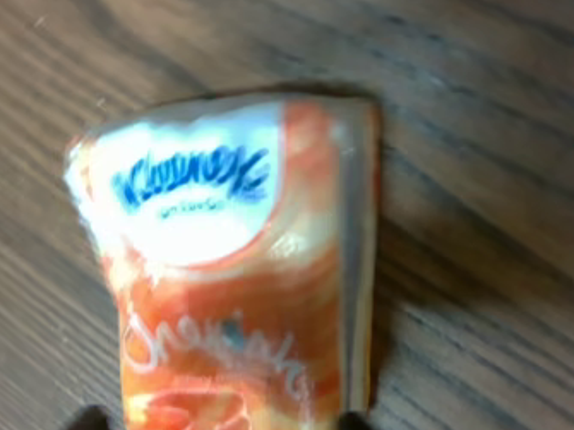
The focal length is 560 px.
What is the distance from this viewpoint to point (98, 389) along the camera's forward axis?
0.501 ft

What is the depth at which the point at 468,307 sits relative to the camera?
11.3 cm

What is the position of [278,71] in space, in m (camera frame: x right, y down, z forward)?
(-0.002, -0.028, 0.111)

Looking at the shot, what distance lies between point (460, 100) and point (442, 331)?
0.046 metres

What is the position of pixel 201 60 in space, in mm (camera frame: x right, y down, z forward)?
(-18, -32, 116)

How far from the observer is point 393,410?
0.408 ft

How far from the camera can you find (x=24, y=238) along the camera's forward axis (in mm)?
146

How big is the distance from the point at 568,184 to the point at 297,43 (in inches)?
2.17

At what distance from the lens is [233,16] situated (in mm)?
111

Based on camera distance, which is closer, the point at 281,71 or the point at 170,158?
the point at 170,158

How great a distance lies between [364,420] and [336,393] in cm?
1.4

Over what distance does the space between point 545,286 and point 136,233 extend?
0.249 feet

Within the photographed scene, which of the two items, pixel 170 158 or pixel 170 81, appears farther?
pixel 170 81

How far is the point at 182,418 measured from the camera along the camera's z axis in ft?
0.354

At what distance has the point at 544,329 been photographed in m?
0.109

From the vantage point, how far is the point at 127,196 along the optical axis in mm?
95

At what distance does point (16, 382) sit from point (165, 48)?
4.51 inches

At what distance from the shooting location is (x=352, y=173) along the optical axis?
0.303 feet

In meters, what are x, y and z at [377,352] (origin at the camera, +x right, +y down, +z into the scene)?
(0.019, 0.030, 0.122)

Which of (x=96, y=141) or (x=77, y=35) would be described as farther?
(x=77, y=35)

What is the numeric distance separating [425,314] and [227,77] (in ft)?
0.208
